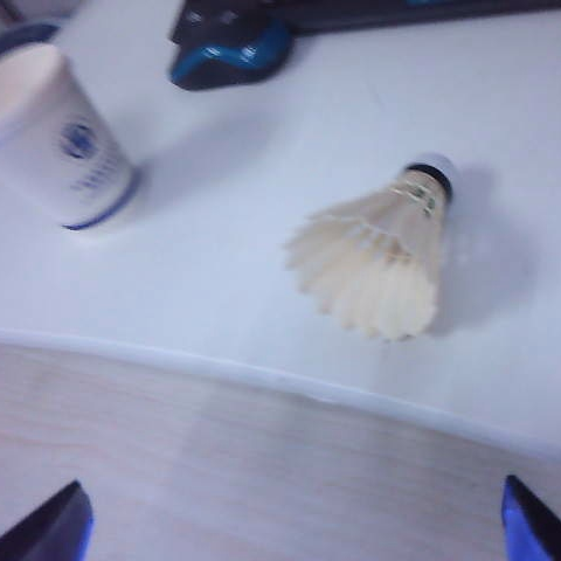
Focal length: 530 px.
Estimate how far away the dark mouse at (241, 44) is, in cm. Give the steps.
Real size ≈ 8.5 cm
Edge pixels: (178, 54), (291, 37)
Size in pixels = sqrt((291 - 178)^2 + (54 - 37)^2) = 114 px
Depth = focal length * real size / size in pixels = 530 * 8.5 / 114 = 39.5 cm
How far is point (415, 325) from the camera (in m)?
0.216
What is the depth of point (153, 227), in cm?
33.0
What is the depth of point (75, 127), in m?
0.276
